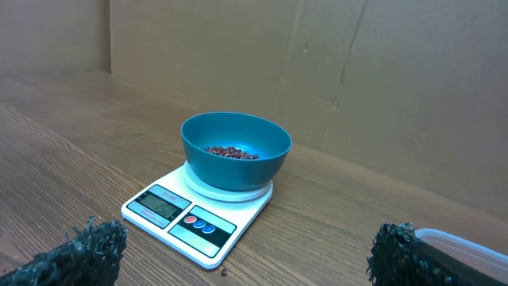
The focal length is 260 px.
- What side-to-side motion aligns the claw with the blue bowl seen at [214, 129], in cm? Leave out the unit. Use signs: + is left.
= 6.8
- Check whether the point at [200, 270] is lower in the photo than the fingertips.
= yes
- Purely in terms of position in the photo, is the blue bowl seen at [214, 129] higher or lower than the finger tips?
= higher
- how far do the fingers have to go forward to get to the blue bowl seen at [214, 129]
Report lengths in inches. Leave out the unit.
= 13.8
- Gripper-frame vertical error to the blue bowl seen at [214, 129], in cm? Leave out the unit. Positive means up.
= -9.9
